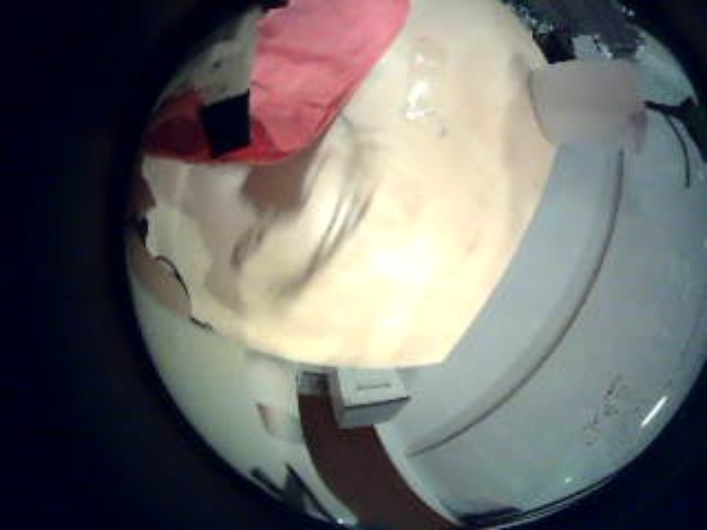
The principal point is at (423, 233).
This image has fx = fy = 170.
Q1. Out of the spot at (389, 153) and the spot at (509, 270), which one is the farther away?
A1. spot at (509, 270)

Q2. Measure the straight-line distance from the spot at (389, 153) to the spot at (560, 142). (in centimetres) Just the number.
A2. 35.0

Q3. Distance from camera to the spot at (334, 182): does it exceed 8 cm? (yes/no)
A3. Yes

